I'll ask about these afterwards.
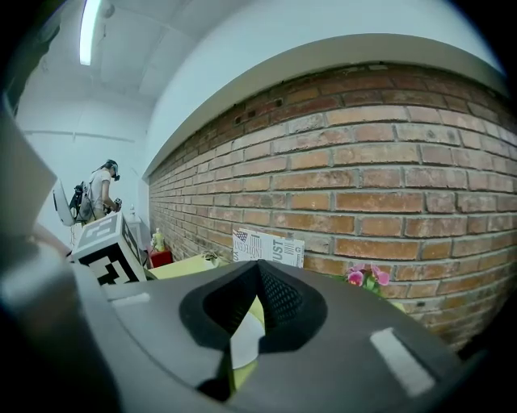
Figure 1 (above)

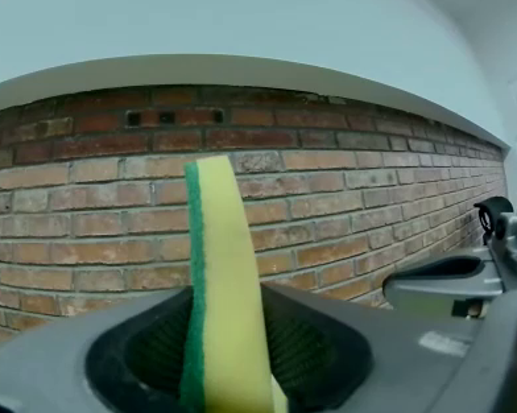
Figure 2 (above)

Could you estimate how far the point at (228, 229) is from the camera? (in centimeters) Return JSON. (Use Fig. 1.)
{"value_cm": 50.3}
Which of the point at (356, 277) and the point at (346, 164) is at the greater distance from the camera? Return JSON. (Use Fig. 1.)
{"value": "point at (346, 164)"}
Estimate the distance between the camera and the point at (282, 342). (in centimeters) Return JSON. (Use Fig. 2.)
{"value_cm": 8.3}
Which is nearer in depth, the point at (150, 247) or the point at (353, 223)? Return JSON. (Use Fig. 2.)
{"value": "point at (150, 247)"}
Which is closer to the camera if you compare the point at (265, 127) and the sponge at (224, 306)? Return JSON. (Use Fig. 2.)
{"value": "sponge at (224, 306)"}
